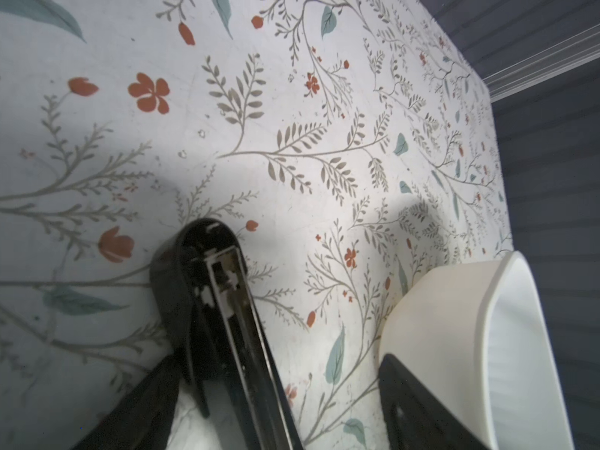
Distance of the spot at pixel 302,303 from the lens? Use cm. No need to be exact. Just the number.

14

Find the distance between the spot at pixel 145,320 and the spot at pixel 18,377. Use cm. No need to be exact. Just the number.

3

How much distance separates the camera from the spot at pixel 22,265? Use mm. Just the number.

69

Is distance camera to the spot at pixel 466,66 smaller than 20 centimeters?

nope

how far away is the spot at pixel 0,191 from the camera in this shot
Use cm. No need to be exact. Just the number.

7

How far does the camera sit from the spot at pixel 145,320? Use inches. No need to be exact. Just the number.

4

